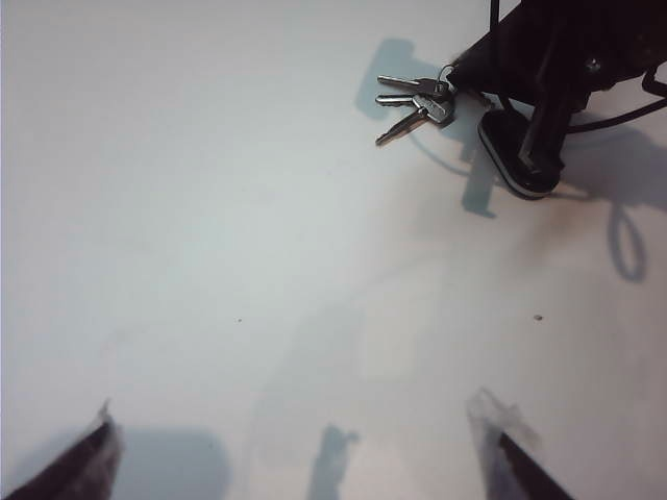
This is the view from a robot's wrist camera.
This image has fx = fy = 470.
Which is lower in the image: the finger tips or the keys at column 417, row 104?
the finger tips
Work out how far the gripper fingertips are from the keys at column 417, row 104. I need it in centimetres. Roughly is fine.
27
